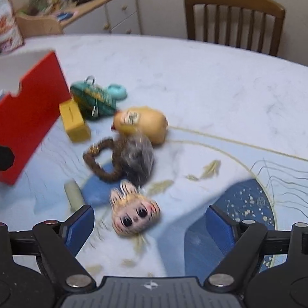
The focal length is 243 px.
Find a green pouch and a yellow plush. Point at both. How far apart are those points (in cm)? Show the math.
Green pouch: at (93, 97), depth: about 36.3 cm
Yellow plush: at (142, 123), depth: about 31.1 cm
Gap across the image: about 9.1 cm
Depth gap = 36.3 - 31.1 = 5.2 cm
Straight-line distance = sqrt(gap across the image^2 + depth gap^2) = sqrt(9.1^2 + 5.2^2) = 10.5 cm
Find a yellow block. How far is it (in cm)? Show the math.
Pixel: (74, 120)
Opposite edges: (63, 127), (82, 117)
Size in the image = sqrt((82 - 63)^2 + (127 - 117)^2) = 21 px
Actual size: about 3.2 cm
Depth = focal length * actual size / size in the image = 243 * 3.2 / 21 = 37.0 cm
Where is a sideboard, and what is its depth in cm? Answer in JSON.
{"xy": [94, 13], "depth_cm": 85.2}
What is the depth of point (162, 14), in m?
1.14
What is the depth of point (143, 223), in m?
0.25
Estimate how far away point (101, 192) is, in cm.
29.9
